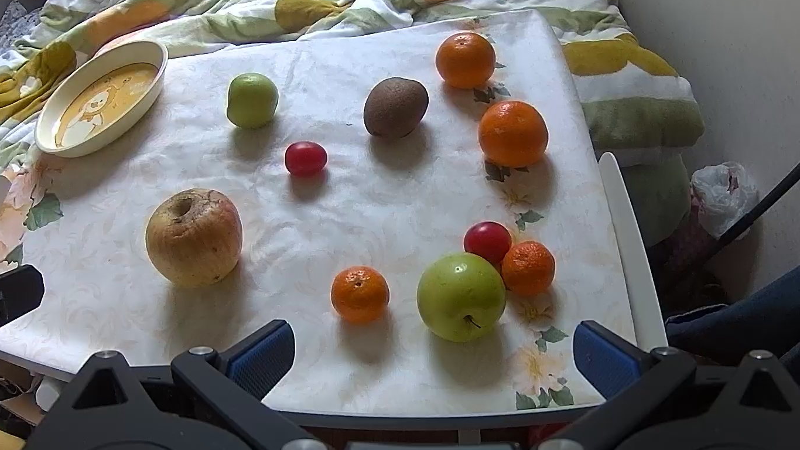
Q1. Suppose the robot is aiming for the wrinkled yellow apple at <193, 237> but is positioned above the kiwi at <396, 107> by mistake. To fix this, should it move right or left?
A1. Left.

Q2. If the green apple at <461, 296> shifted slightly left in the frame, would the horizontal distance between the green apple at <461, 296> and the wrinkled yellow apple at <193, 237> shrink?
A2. Yes.

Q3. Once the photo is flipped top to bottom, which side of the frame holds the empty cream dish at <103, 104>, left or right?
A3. Left.

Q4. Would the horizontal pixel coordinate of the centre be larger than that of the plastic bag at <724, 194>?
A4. No.

